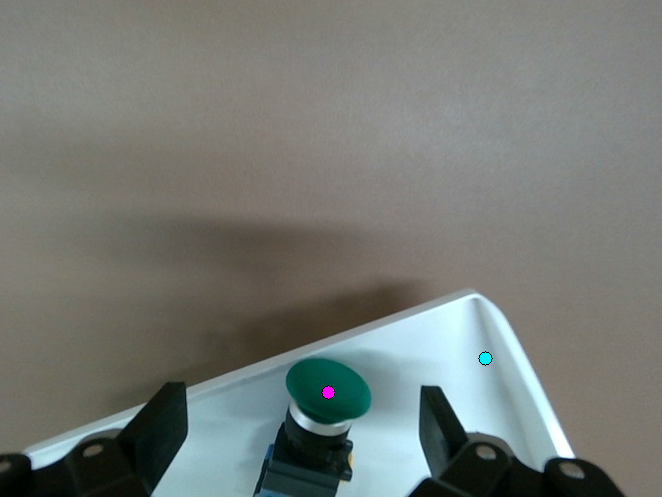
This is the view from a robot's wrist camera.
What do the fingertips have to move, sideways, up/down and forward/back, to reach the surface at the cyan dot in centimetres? right 8.5 cm / up 0.4 cm / forward 2.9 cm
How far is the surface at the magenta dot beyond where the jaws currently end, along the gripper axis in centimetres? 1.6 cm
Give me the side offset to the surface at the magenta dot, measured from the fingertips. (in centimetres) right 0.9 cm
